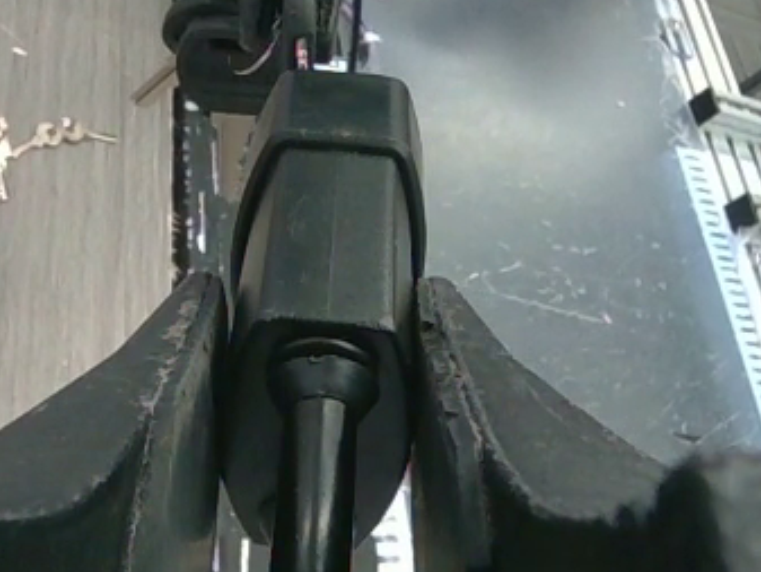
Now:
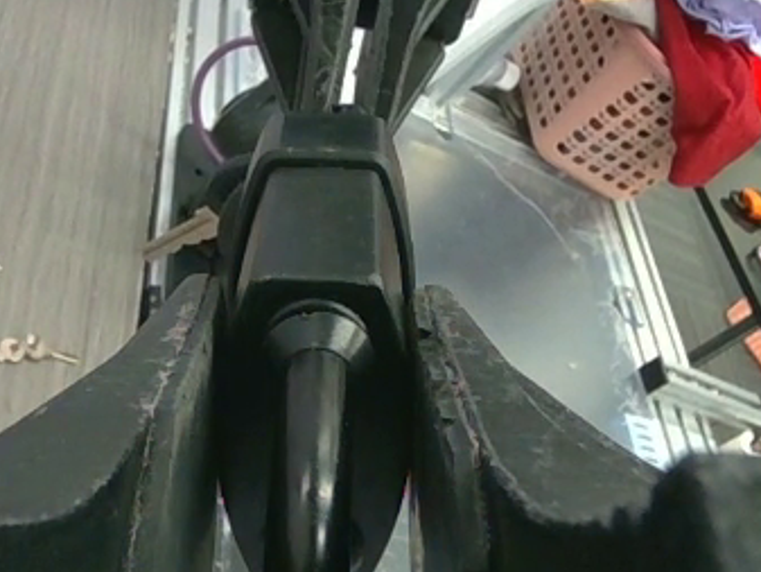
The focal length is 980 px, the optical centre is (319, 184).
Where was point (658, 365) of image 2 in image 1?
[708, 95]
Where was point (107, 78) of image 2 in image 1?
out of view
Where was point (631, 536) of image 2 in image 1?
on the gripper
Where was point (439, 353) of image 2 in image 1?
on the gripper
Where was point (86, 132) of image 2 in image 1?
out of view
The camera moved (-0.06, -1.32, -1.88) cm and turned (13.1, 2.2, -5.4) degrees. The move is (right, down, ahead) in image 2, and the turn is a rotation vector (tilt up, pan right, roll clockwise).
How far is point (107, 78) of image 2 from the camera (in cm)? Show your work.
Same point in image 1: out of view, so can't triangulate
Depth ≈ 75.6 cm
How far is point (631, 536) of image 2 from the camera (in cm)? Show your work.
Same point in image 1: it moves with the camera, so can't triangulate
Depth ≈ 4.3 cm
